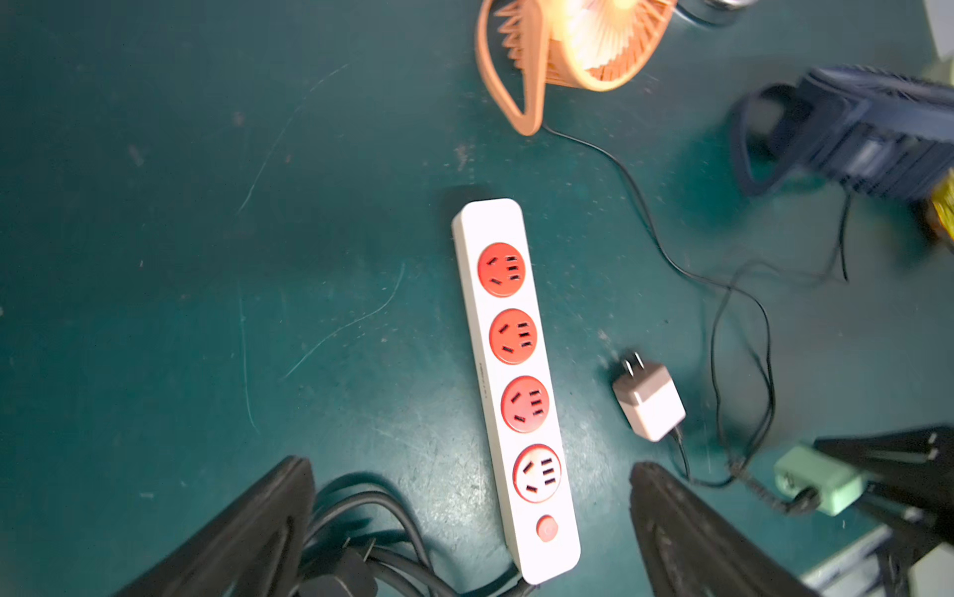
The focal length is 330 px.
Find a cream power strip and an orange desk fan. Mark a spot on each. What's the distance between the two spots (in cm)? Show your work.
Cream power strip: at (518, 396), depth ≈ 22.8 cm
Orange desk fan: at (584, 44), depth ≈ 21.9 cm
Difference in the image plane ≈ 22.3 cm
Depth difference = 22.8 − 21.9 = 0.9 cm
Straight-line distance = √(difference in the image plane² + depth difference²) = √(22.3² + 0.9²) = 22.3 cm
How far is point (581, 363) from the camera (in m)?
0.276
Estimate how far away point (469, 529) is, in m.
0.242
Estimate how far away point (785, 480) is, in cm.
28.9
